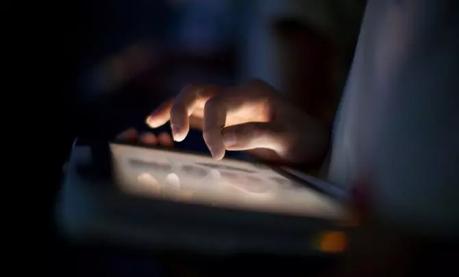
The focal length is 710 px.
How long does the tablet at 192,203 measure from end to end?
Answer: about 19.7 centimeters
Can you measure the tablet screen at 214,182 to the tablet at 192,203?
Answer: about 11.9 centimeters
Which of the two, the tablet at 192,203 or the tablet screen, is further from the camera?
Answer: the tablet screen
